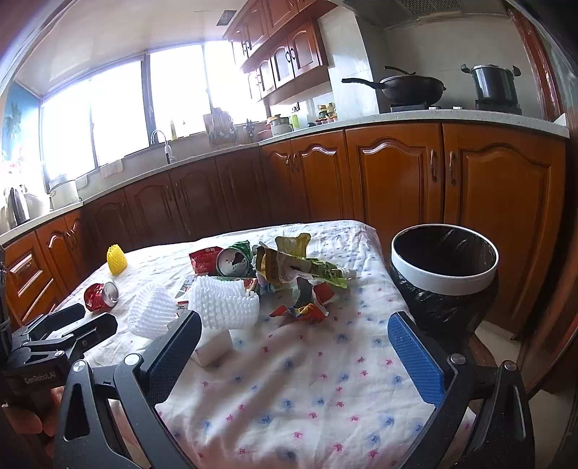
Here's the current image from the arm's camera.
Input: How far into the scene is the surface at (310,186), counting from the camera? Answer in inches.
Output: 48.6in
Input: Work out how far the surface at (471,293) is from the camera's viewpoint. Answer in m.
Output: 0.227m
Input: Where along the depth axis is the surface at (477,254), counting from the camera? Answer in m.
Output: 0.314m
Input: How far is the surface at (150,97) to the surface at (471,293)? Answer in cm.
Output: 253.8cm
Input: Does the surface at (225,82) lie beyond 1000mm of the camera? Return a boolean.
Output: true
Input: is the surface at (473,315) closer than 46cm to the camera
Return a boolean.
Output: true
